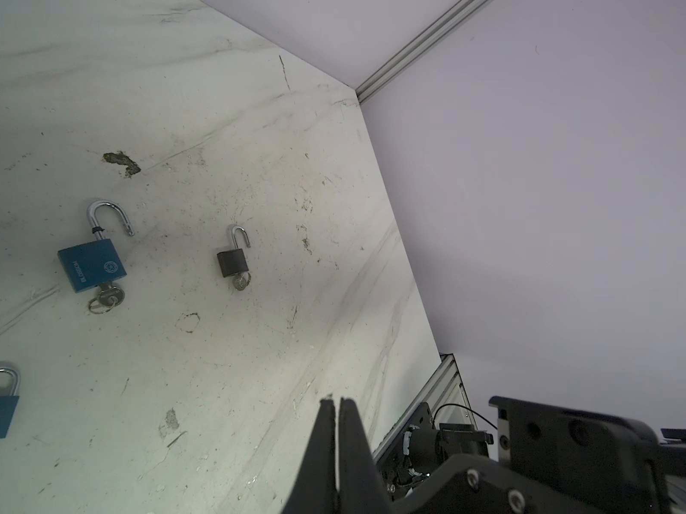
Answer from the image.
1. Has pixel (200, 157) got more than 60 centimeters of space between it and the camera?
nope
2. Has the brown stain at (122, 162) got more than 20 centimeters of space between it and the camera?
yep
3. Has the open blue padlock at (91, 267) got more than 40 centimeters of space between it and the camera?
nope
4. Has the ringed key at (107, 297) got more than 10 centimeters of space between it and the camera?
yep
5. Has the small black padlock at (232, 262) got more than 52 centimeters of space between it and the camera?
nope
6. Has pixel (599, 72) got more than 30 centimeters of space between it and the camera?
yep
